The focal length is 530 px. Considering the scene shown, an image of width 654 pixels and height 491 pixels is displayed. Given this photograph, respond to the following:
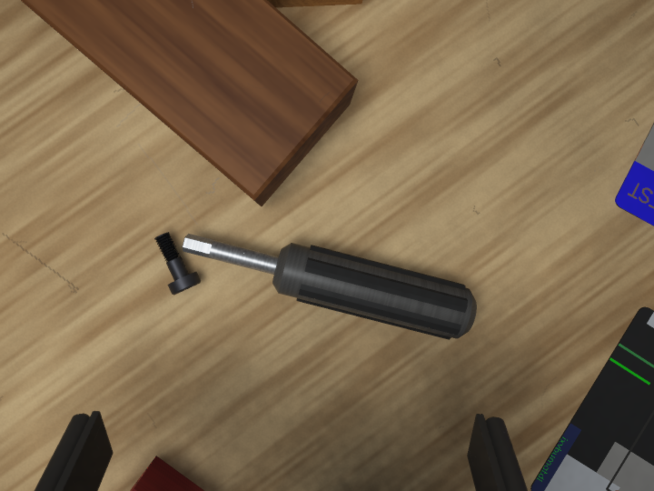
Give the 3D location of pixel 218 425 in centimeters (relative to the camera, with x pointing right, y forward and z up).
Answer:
(-4.1, 20.2, -6.8)

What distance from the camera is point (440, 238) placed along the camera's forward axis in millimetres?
205

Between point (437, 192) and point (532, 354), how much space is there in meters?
0.073

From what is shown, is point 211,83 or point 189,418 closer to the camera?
point 211,83

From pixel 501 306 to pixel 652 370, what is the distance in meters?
0.065

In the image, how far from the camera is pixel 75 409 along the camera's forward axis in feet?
0.653

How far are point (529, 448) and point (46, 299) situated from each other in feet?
0.633

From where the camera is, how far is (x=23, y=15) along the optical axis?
0.198m

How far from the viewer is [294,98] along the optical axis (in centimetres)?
17.0

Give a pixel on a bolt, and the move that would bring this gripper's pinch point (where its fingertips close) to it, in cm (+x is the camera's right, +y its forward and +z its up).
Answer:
(176, 265), offset (-4.5, 5.9, 3.9)

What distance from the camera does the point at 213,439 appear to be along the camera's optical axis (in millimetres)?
202

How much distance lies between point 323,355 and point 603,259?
11.6cm

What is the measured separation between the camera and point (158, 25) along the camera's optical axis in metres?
0.168

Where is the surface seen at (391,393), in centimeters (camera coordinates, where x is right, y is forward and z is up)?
(2.5, 20.5, -5.7)

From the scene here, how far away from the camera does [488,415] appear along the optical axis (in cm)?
20.6

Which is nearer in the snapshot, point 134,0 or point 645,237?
point 134,0

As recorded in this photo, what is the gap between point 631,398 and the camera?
0.208 m

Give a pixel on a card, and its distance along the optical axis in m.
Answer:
[611,424], 0.208 m

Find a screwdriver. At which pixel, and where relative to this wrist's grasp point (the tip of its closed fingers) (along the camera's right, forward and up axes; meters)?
[355,285], offset (0.019, 0.051, 0.033)

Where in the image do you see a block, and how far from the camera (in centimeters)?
[215, 77], 16.9 centimeters
